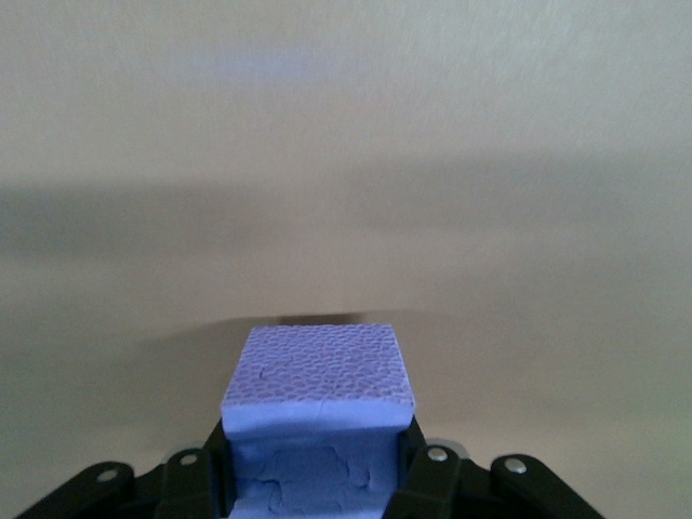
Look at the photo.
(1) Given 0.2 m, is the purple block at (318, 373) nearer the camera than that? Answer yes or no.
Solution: yes
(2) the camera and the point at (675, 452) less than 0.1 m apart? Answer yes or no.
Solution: no
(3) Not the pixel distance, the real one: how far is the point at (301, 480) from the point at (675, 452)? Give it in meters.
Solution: 0.261 m
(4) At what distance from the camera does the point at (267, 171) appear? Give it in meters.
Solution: 0.175 m
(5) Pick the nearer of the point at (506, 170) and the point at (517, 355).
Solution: the point at (506, 170)
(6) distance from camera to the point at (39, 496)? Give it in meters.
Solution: 0.222 m
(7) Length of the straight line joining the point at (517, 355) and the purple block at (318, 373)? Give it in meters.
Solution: 0.131 m
